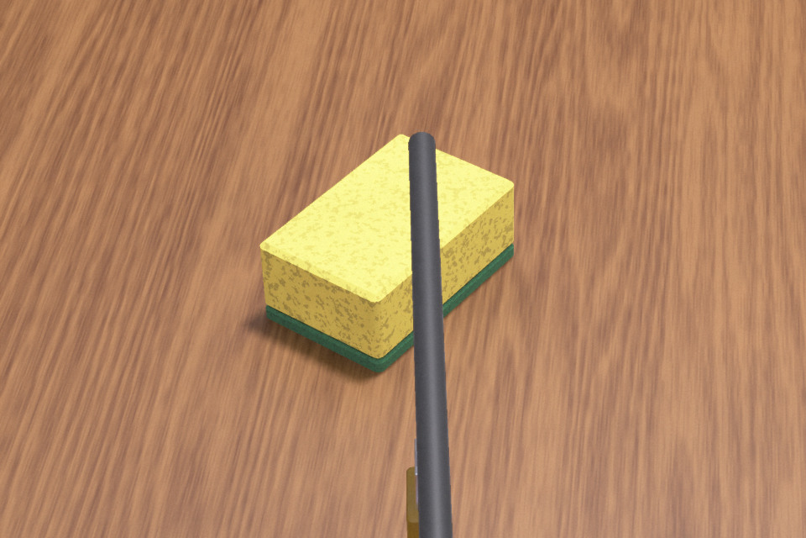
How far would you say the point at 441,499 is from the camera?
475mm

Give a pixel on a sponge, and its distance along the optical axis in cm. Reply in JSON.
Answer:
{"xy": [366, 254], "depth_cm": 79.4}

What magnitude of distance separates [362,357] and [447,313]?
42mm

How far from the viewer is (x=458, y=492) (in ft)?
2.464

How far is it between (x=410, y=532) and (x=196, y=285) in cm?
34.6

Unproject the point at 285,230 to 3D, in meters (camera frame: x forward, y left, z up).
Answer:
(0.807, 0.044, 0.014)

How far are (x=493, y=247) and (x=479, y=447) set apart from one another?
0.096 m

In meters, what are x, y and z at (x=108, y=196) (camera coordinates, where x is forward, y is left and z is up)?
(0.887, 0.120, 0.030)

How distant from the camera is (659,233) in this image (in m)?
0.857

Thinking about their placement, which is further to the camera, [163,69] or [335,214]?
[163,69]

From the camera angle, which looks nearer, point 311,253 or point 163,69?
point 311,253

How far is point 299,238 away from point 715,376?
160 millimetres

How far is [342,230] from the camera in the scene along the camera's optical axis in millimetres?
805

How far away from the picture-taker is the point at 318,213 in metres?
0.814

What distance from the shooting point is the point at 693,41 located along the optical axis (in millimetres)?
960

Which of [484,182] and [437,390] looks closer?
[437,390]

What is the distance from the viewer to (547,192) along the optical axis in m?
0.879

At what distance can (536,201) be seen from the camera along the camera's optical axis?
34.46 inches
